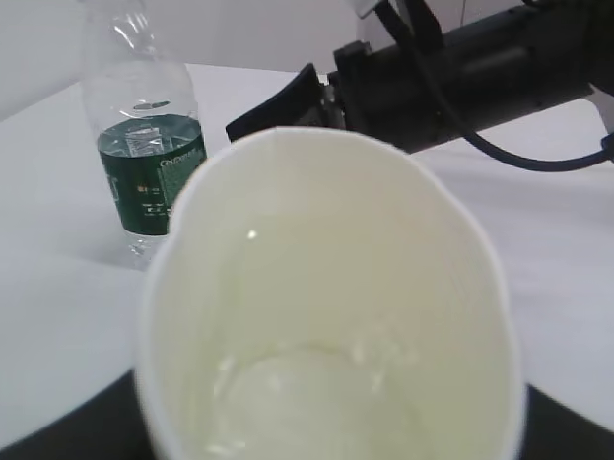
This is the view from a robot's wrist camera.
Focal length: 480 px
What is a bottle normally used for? It is used to hold and pour liquids such as drinks.
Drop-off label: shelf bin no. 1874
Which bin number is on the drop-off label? Bin no. 1874
Give me the direct distance from the spot at pixel x=112, y=38 to the bottle at pixel x=142, y=140. Give it in cm. Roughly is fine. Format: JSON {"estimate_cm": 5}
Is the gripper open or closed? Held apart around a pale object
What depth would a depth sensor at the camera report for the bottle at pixel x=142, y=140? Give it in cm. Roughly is fine. Format: JSON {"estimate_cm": 25}
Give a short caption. A pale rounded object fills the foreground, with a clear bottle and a black device on a white table behind it.
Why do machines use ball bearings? They reduce friction between moving parts so that they turn smoothly.
